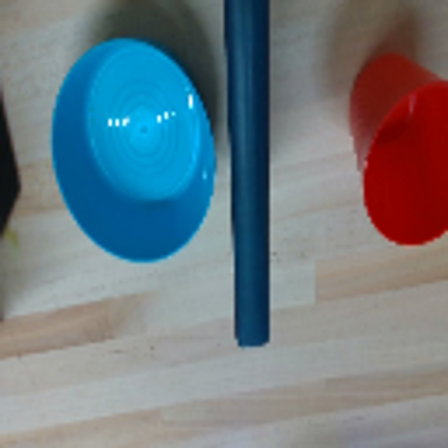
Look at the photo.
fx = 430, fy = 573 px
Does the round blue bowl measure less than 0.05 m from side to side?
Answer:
No
